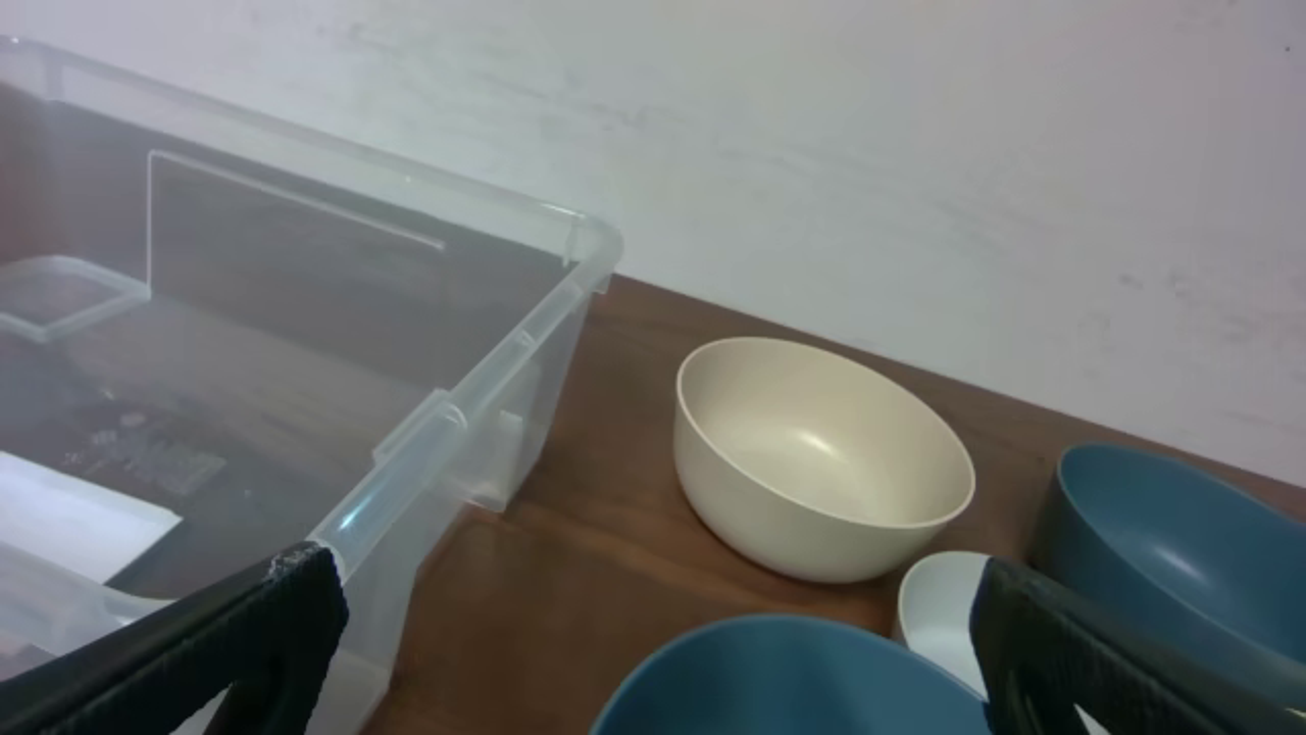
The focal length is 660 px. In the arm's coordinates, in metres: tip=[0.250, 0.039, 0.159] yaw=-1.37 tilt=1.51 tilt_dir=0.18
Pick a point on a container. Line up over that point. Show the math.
Container: pixel (292, 305)
Spot straight below the gripper: below the image
Offset right in the image ≈ -0.197 m
Offset up in the image ≈ 0.301 m
Image right, in the arm's axes = (cos(yaw), sin(yaw)) = (cos(-1.37), sin(-1.37)) = (0.199, -0.980)
Image up, in the arm's axes = (-sin(yaw), cos(yaw)) = (0.980, 0.199)
Move = offset right × image right + offset up × image up = -0.197 × (0.199, -0.980) + 0.301 × (0.980, 0.199) = (0.256, 0.253) m
Target = tip + move = (0.250, 0.039) + (0.256, 0.253) = (0.506, 0.292) m
Distance to move = √(0.256² + 0.253²) = 0.360 m
Lined up already (within 0.02 m)? 0.360 ≥ 0.02, so no
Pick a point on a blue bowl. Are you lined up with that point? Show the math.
Blue bowl: pixel (764, 674)
Spot straight below the gripper: below the image
Offset right in the image ≈ 0.066 m
Offset up in the image ≈ 0.091 m
Image right, in the arm's axes = (cos(yaw), sin(yaw)) = (cos(-1.37), sin(-1.37)) = (0.199, -0.980)
Image up, in the arm's axes = (-sin(yaw), cos(yaw)) = (0.980, 0.199)
Move = offset right × image right + offset up × image up = 0.066 × (0.199, -0.980) + 0.091 × (0.980, 0.199) = (0.102, -0.047) m
Target = tip + move = (0.250, 0.039) + (0.102, -0.047) = (0.352, -0.008) m
Distance to move = √(0.102² + (-0.047)²) = 0.112 m
Lined up (within 0.02 m)? 0.112 ≥ 0.02, so no
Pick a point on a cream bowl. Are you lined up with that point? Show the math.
Cream bowl: pixel (823, 466)
Spot straight below the gripper: below the image
Offset right in the image ≈ 0.146 m
Offset up in the image ≈ 0.282 m
Image right, in the arm's axes = (cos(yaw), sin(yaw)) = (cos(-1.37), sin(-1.37)) = (0.199, -0.980)
Image up, in the arm's axes = (-sin(yaw), cos(yaw)) = (0.980, 0.199)
Move = offset right × image right + offset up × image up = 0.146 × (0.199, -0.980) + 0.282 × (0.980, 0.199) = (0.305, -0.087) m
Target = tip + move = (0.250, 0.039) + (0.305, -0.087) = (0.555, -0.048) m
Distance to move = √(0.305² + (-0.087)²) = 0.317 m
Lined up (within 0.02 m)? 0.317 ≥ 0.02, so no
